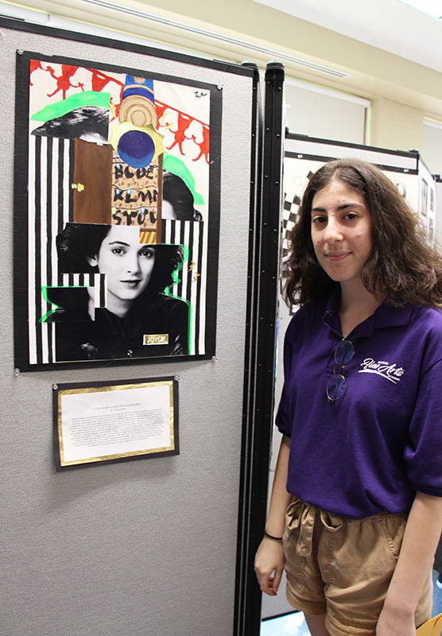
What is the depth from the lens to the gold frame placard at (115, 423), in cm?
95.8
